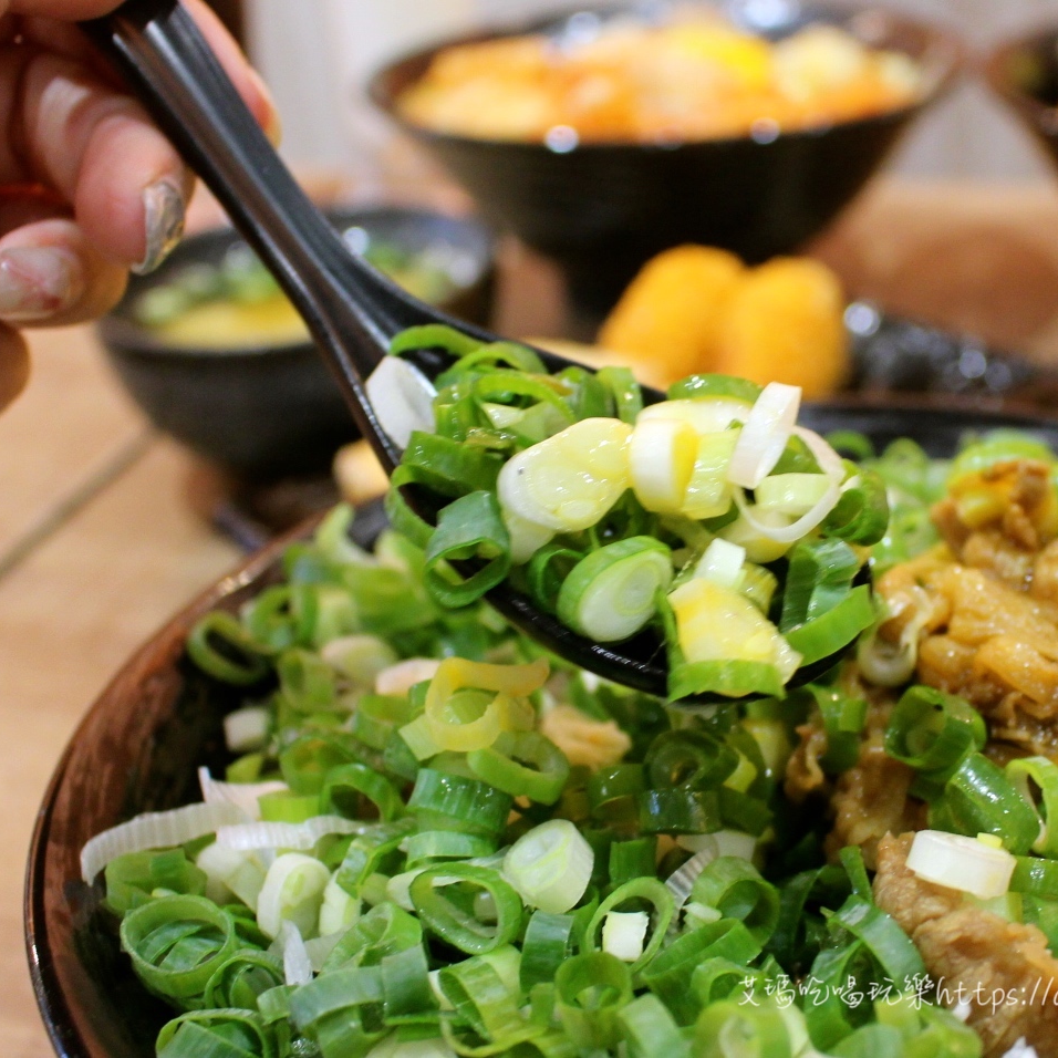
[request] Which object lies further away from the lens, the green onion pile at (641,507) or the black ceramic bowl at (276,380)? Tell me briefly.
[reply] the black ceramic bowl
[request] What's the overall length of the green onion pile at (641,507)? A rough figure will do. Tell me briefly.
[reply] 7 cm or so.
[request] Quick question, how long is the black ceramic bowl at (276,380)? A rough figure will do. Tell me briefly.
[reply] close to 9 cm
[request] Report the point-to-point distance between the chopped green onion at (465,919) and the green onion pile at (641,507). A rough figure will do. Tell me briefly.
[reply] Roughly 6 cm.
